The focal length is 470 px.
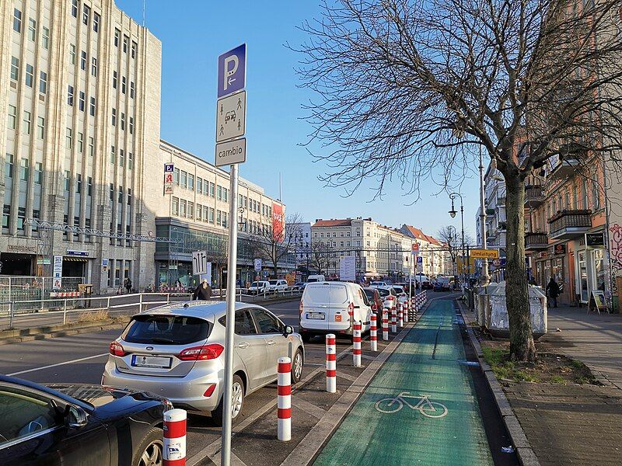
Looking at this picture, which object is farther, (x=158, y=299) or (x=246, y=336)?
(x=158, y=299)

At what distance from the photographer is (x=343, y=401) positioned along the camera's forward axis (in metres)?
7.05

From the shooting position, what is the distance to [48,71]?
42844mm

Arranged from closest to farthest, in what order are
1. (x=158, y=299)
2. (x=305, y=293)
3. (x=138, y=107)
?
(x=305, y=293) < (x=158, y=299) < (x=138, y=107)

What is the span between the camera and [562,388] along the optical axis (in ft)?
25.0

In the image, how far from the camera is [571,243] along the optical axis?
1192 inches

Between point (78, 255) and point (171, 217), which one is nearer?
point (78, 255)

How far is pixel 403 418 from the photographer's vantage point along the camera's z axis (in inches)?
253

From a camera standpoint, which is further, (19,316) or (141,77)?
(141,77)

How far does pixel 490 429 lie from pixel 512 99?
22.2 ft

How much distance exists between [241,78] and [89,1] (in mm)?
53514

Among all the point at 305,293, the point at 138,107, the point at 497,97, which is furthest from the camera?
the point at 138,107

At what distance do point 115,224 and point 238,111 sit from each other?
50.2 metres

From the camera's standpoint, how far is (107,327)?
17719 mm

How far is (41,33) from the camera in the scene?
137 ft

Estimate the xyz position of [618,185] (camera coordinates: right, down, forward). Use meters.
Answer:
(15.17, -2.36, 23.14)

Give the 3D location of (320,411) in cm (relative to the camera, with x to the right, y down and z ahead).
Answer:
(14, 252, 662)

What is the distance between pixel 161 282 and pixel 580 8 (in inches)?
2102

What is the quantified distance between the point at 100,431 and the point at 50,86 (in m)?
47.6

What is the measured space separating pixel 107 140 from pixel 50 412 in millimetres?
51593

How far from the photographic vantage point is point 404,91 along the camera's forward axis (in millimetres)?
10078

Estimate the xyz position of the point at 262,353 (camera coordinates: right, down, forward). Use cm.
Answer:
(-72, 178, 691)

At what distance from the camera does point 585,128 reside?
10258mm
